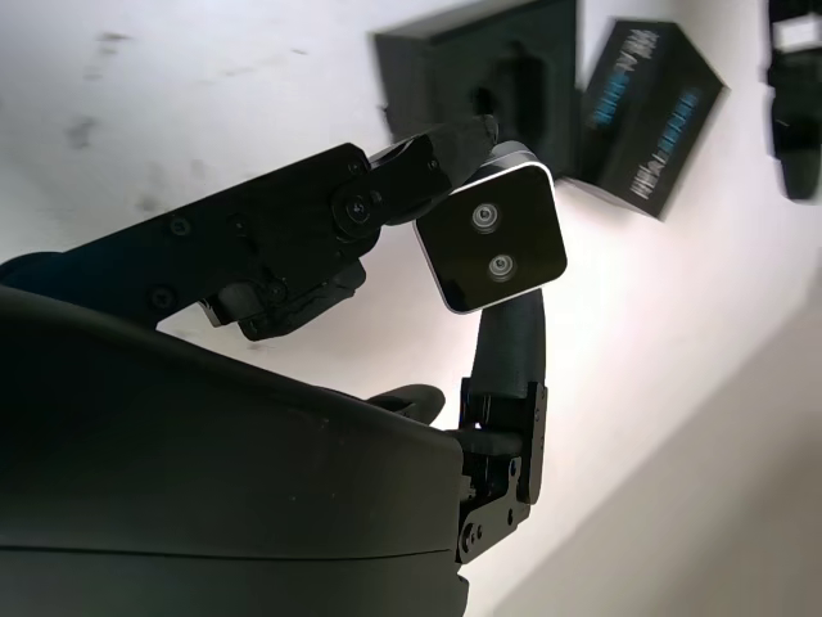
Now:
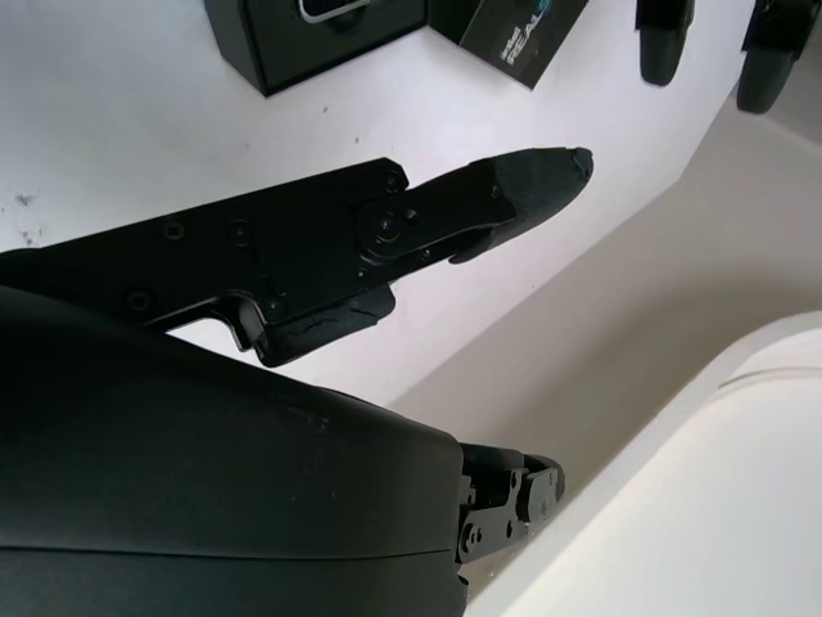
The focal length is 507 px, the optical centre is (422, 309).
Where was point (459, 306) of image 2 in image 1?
[600, 450]
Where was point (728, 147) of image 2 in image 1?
out of view
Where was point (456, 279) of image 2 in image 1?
[596, 419]
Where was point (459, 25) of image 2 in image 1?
[595, 169]
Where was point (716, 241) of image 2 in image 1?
out of view
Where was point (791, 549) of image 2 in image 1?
out of view
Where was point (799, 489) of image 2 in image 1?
out of view
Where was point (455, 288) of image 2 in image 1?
[595, 429]
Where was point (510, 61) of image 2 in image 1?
[639, 195]
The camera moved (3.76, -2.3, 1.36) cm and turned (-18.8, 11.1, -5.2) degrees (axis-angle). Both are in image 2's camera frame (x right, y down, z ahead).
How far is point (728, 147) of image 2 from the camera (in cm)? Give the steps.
Same point in image 1: out of view, so can't triangulate
Depth ≈ 90.7 cm
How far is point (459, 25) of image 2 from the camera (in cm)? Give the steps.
Same point in image 1: (595, 169)
Lens distortion: small
Corrected for the turn = (595, 169) rotated by (18.8, -11.1, 5.2) degrees = (529, -8)
Shift in x = 529 − 459 = 70 px
Pixels from centre = 529 − 422 = 107 px
Depth = (focal length × move right − pixels from centre × move ahead) ÷ shift = (507 × 3.76 − 107 × 1.36) ÷ 70 = (1906.32 − 145.52) ÷ 70 = 1760.8 ÷ 70 = 25.2 cm
